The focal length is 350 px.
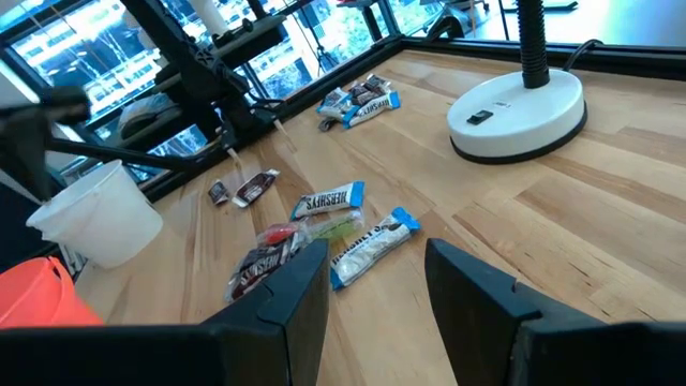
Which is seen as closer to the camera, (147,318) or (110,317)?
(147,318)

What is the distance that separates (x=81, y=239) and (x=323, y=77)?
0.541m

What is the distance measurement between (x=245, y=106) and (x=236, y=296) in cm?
46.0

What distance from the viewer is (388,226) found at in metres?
0.305

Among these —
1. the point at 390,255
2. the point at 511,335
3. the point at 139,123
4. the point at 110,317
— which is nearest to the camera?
the point at 511,335

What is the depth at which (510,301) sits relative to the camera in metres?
0.066

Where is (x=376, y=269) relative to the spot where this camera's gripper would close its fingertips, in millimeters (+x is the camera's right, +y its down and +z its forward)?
(13, 44, 180)

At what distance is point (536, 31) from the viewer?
31.1cm

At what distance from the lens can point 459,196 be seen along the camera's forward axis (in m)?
0.315

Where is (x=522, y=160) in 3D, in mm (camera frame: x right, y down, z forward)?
(158, -31, 313)

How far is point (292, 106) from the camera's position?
72.4 centimetres

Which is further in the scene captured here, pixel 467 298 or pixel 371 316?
pixel 371 316

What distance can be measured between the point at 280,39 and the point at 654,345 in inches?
48.14

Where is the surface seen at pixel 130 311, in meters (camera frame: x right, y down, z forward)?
(-0.262, 0.141, 0.413)

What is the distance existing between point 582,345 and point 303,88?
77.4 centimetres

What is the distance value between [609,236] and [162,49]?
669 mm

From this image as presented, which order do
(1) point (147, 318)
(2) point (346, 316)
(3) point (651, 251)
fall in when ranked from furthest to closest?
(1) point (147, 318), (2) point (346, 316), (3) point (651, 251)

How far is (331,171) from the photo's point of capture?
1.511ft

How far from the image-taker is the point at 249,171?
59.2cm

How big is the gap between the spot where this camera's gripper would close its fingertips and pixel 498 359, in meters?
0.050

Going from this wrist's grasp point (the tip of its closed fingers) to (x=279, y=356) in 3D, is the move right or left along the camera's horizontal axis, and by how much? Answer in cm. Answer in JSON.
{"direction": "left", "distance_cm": 2.1}

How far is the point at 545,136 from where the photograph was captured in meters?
0.299

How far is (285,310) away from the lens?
0.205ft

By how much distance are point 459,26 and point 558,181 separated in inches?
18.87

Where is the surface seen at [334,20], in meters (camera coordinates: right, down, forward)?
(-0.129, -1.680, 3.349)

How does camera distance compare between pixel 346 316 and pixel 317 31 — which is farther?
pixel 317 31

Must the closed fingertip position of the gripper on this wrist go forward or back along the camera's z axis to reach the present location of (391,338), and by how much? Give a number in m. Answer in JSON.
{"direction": "forward", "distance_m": 0.126}
